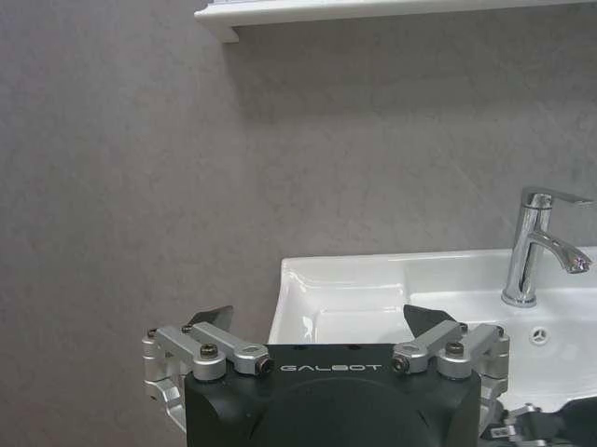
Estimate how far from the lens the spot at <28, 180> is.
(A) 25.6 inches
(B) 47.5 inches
A

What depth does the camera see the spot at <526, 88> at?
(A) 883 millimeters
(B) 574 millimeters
B

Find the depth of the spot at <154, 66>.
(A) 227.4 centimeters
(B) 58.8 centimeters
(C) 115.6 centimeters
B

